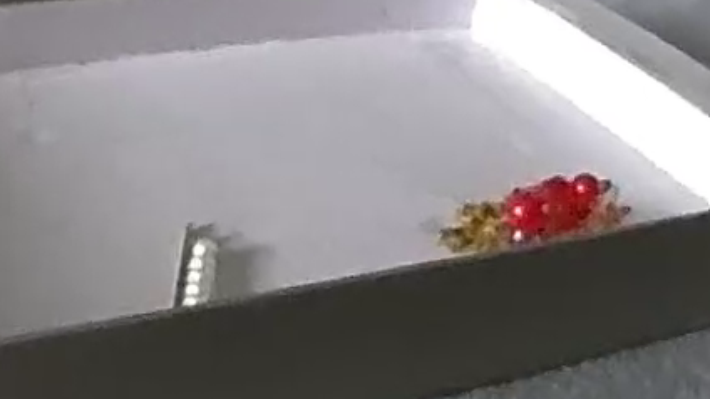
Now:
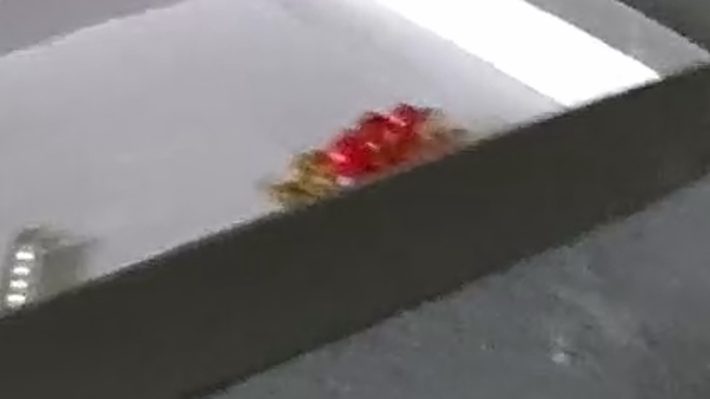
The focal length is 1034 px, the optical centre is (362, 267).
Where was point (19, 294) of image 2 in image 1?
[195, 288]
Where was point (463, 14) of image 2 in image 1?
[615, 99]
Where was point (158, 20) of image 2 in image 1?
[319, 50]
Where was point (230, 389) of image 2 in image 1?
out of view
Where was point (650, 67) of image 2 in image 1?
out of view
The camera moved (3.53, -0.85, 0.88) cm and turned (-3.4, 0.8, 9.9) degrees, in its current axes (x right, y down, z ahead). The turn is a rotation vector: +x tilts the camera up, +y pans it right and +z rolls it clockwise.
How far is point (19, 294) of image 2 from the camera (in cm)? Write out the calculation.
Match in image 1: (195, 288)
Lens distortion: too large to triangulate
Depth by eye ≈ 22.0 cm
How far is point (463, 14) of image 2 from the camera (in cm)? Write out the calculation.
Match in image 1: (615, 99)
Lens distortion: too large to triangulate
Depth by eye ≈ 32.7 cm
